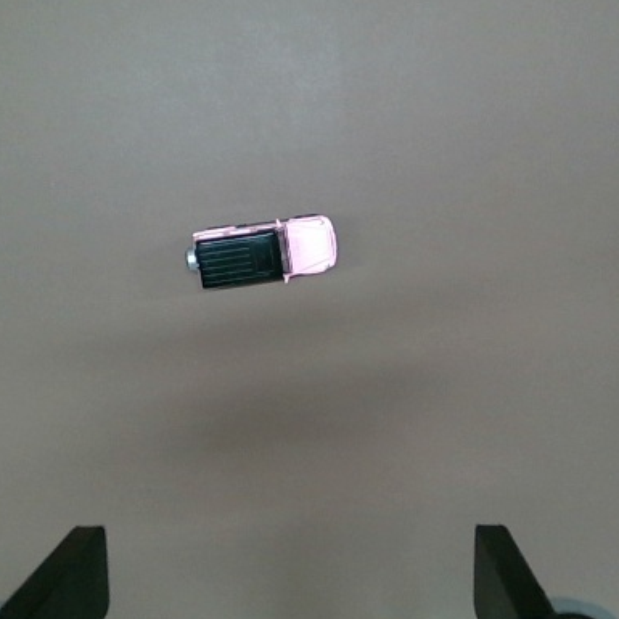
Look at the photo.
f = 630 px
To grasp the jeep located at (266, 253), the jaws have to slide left.
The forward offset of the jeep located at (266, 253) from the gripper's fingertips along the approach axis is 38.5 centimetres.
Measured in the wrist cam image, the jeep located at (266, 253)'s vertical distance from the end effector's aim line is 6.9 centimetres up.
